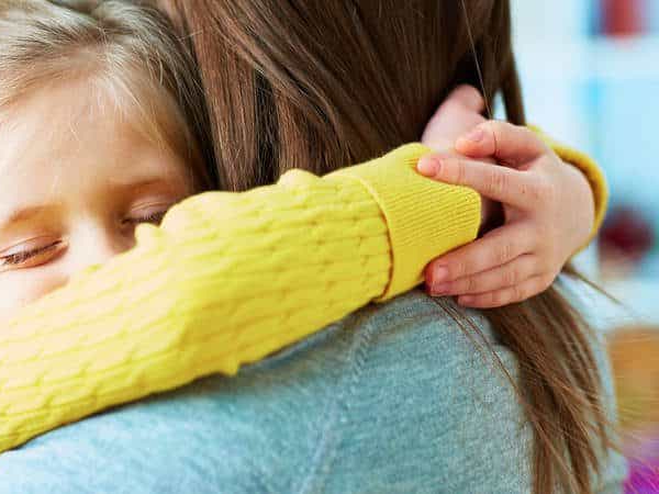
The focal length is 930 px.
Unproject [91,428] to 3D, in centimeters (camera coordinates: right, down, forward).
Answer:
(-18, 13, 68)

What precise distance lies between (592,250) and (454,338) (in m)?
1.94

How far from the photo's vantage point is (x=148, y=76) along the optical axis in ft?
3.12

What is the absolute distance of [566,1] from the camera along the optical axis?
8.40ft

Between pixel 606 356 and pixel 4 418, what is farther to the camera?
pixel 606 356

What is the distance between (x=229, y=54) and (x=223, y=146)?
0.28ft

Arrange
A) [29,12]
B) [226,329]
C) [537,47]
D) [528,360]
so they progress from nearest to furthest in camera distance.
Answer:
1. [226,329]
2. [528,360]
3. [29,12]
4. [537,47]

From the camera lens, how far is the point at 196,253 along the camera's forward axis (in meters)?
0.66

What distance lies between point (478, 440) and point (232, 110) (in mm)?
372

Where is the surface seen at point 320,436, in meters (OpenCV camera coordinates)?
(-0.01, 0.14, 0.68)

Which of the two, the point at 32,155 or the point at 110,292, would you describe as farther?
the point at 32,155

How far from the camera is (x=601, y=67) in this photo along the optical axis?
2.61 metres

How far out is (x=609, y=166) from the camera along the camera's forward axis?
2.63 m

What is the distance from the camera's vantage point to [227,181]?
88 centimetres

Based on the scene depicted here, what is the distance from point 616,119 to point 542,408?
193 cm

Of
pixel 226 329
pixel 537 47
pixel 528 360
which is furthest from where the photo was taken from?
pixel 537 47

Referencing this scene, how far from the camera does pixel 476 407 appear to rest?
78 centimetres

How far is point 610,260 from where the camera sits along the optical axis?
2.62 metres

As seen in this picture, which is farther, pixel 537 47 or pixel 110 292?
pixel 537 47

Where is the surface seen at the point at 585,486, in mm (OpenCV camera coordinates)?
(253, 237, 931)

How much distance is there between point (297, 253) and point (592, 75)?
2.12 m

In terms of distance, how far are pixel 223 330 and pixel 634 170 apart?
7.17 ft

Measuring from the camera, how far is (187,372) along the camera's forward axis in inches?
25.7
